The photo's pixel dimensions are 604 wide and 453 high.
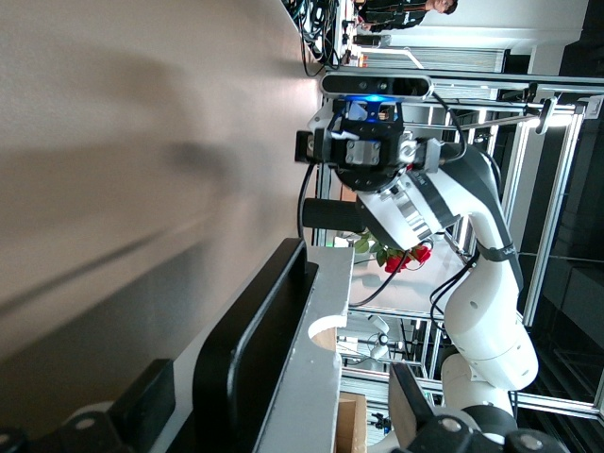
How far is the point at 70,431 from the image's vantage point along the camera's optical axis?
100 millimetres

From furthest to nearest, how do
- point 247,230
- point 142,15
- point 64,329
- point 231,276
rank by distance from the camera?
point 247,230
point 231,276
point 142,15
point 64,329

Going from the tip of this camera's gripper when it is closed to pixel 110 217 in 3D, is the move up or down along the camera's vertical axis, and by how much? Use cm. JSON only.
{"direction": "up", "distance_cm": 7.2}

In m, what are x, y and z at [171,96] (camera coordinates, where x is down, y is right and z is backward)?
(-0.124, -0.124, -0.337)

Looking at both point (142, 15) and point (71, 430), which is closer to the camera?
point (71, 430)

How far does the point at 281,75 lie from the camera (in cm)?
74.9

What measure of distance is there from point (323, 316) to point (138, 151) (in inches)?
7.91

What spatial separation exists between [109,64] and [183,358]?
0.207 meters

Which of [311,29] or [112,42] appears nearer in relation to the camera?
[112,42]

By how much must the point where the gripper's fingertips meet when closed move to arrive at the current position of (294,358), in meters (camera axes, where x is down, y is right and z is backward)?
(0.003, 0.005, -0.021)

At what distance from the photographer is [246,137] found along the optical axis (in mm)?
564

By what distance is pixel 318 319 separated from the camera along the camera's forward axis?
0.725ft

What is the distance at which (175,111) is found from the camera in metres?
0.347

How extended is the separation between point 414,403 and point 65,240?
0.223m

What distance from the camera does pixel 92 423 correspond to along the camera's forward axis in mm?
104

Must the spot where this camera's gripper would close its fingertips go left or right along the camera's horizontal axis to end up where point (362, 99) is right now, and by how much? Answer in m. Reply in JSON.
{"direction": "right", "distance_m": 0.070}

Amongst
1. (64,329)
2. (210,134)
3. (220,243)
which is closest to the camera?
(64,329)

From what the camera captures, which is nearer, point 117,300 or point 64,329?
point 64,329

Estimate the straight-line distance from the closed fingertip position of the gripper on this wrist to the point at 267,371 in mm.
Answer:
10

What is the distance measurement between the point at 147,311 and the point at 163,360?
8.15 inches

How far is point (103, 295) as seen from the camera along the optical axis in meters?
0.270

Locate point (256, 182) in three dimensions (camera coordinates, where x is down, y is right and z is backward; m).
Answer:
(-0.084, -0.086, -0.643)

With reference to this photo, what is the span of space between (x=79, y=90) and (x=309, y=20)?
0.861 meters

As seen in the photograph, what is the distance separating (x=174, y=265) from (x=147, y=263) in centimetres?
4.9

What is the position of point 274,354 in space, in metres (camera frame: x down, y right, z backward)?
(0.062, -0.015, -0.182)

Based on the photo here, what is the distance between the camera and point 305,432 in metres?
0.147

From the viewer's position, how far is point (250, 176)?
1.993ft
